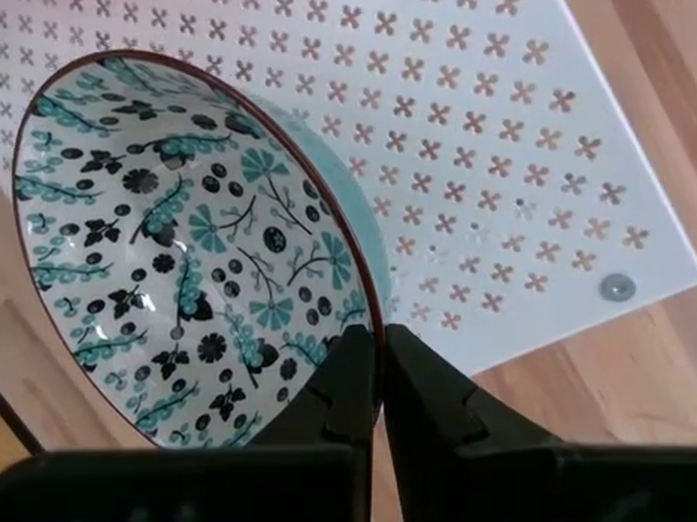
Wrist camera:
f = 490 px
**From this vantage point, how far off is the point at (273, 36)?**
0.158 metres

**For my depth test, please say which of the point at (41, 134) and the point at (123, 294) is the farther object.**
the point at (123, 294)

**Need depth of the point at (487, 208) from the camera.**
0.158 metres

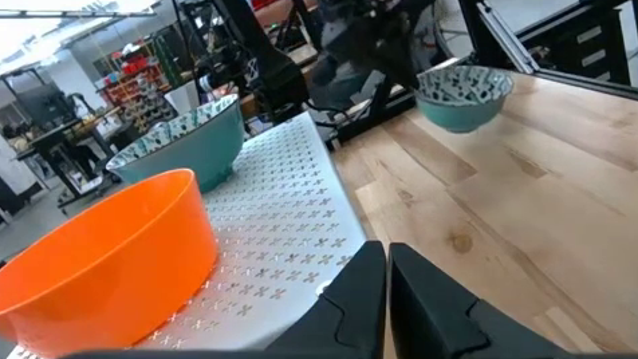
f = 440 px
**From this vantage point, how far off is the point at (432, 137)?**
0.608 metres

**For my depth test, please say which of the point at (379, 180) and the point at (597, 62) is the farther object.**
the point at (597, 62)

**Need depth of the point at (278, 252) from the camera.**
0.219 metres

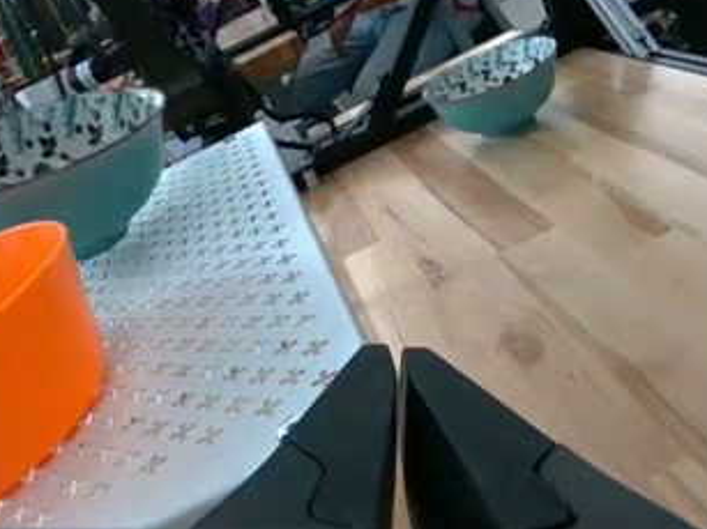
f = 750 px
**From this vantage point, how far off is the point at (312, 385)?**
0.185 metres

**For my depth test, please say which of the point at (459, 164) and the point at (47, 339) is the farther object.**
the point at (459, 164)

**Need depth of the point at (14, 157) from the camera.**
0.369 metres

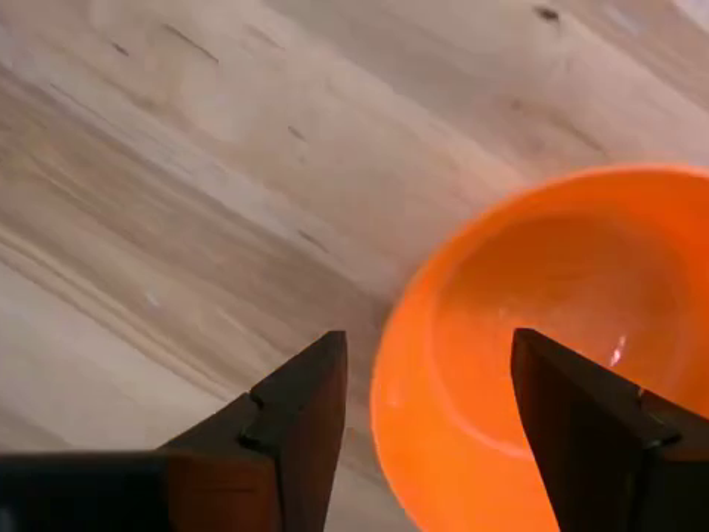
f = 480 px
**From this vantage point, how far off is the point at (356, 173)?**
0.151 metres

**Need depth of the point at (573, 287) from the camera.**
0.148 metres

